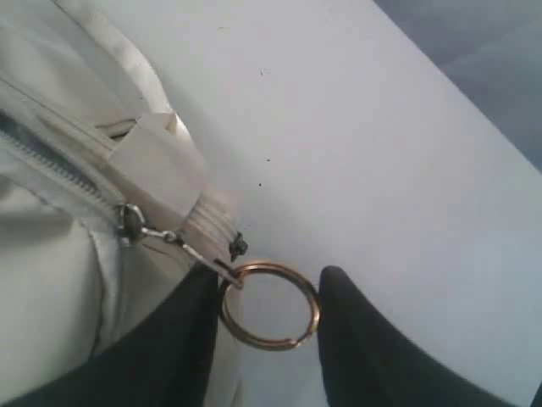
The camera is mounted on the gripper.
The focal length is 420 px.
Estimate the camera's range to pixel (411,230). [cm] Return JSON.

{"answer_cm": 40.2}

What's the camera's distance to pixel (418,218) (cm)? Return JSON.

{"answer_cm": 40.5}

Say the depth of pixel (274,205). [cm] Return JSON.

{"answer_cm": 35.7}

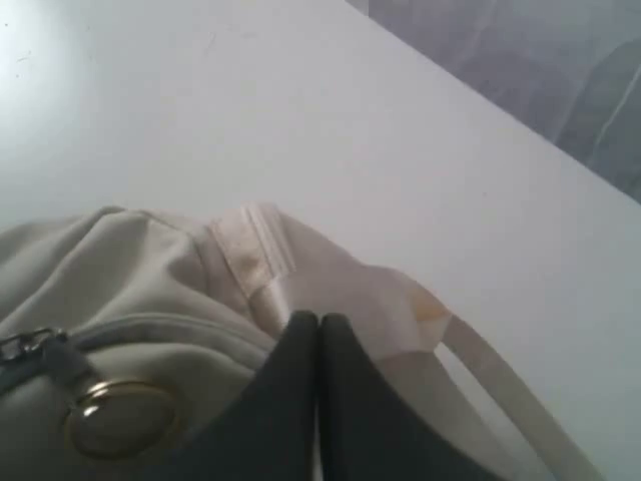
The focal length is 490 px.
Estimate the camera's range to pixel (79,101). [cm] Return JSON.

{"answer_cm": 42.5}

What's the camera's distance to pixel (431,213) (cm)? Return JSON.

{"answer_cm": 36.0}

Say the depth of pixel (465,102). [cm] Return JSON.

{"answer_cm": 42.6}

